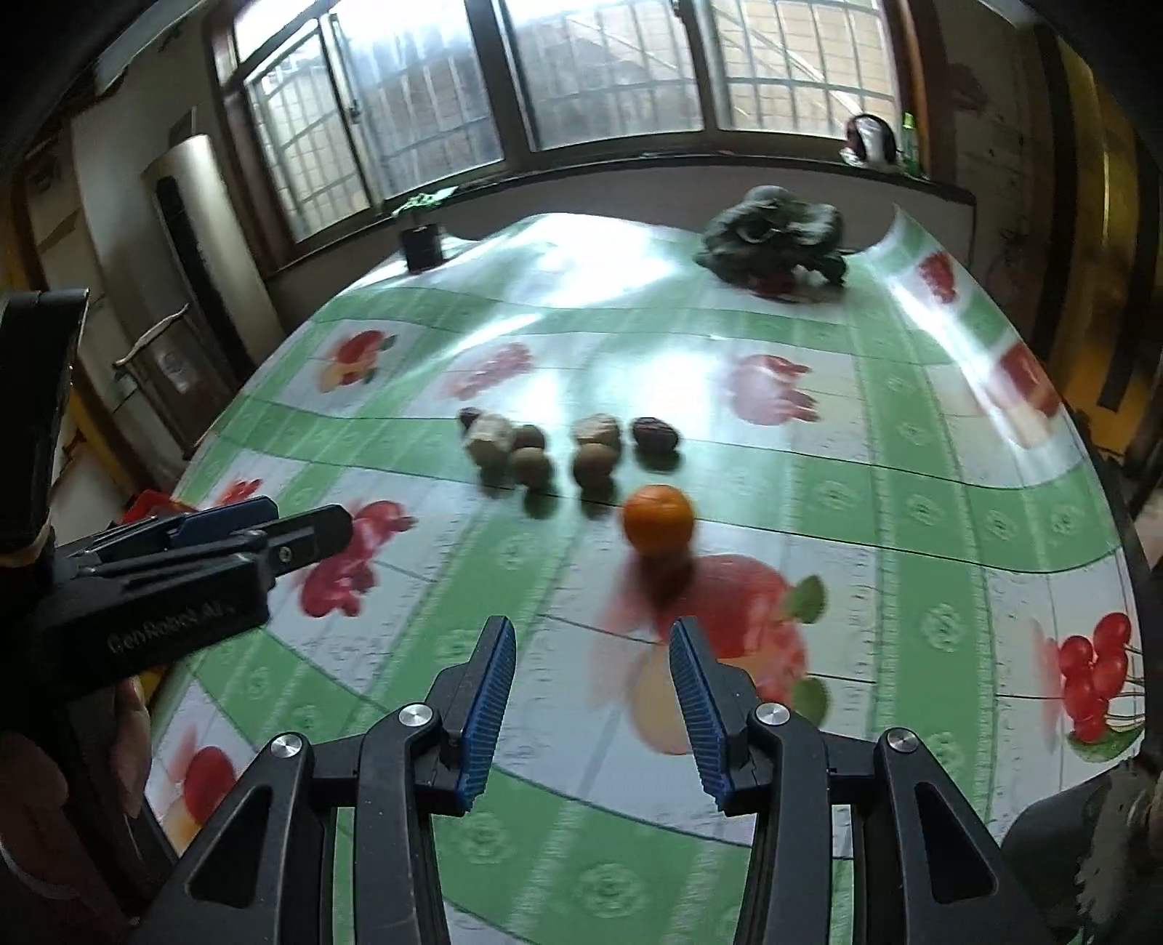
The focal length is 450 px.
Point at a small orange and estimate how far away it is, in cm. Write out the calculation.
Location: (656, 516)
Edge pixels: (623, 527), (693, 511)
Apparent size = sqrt((693 - 623)^2 + (527 - 511)^2) = 72 px
Real size: about 3.1 cm
Depth = focal length * real size / apparent size = 450 * 3.1 / 72 = 19.4 cm
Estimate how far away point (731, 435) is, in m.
0.249
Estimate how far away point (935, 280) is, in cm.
29.3
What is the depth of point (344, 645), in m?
0.196
